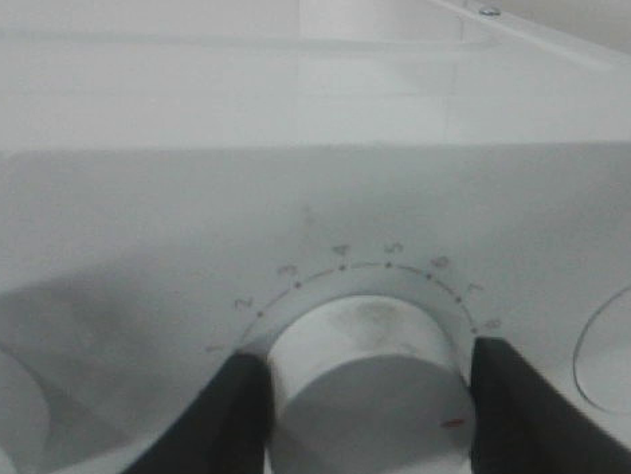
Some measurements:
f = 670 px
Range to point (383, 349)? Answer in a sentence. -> The z-distance from the camera to point (383, 349) is 0.103 metres.
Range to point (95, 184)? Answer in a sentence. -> The z-distance from the camera to point (95, 184) is 0.104 metres.
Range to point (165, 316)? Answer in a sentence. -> The z-distance from the camera to point (165, 316) is 0.113 metres.
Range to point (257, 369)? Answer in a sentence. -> The z-distance from the camera to point (257, 369) is 0.114 metres.
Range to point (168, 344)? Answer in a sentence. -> The z-distance from the camera to point (168, 344) is 0.115 metres.
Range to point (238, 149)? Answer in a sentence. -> The z-distance from the camera to point (238, 149) is 0.105 metres.
